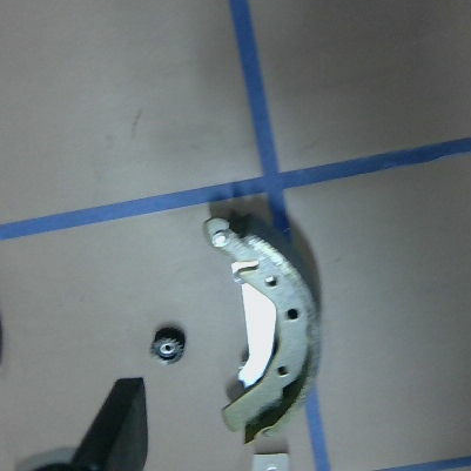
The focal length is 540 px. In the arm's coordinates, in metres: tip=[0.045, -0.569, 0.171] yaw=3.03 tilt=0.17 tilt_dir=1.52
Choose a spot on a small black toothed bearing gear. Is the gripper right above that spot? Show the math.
Small black toothed bearing gear: pixel (167, 348)
Going straight down, the gripper lands at: (285, 203)
Error right in the picture: about -0.077 m
Error up in the picture: about -0.094 m
Picture right, in the arm's axes = (cos(yaw), sin(yaw)) = (cos(3.03), sin(3.03)) = (-0.994, 0.111)
Picture up, in the arm's axes = (-sin(yaw), cos(yaw)) = (-0.111, -0.994)
Move = error right * picture right + error up * picture up = -0.077 * (-0.994, 0.111) + (-0.094) * (-0.111, -0.994) = (0.087, 0.085) m
Target = tip + move = (0.045, -0.569) + (0.087, 0.085) = (0.132, -0.484) m
Distance to move = sqrt(0.087^2 + 0.085^2) = 0.122 m
Lined up (within 0.02 m)? 0.122 >= 0.02, so no
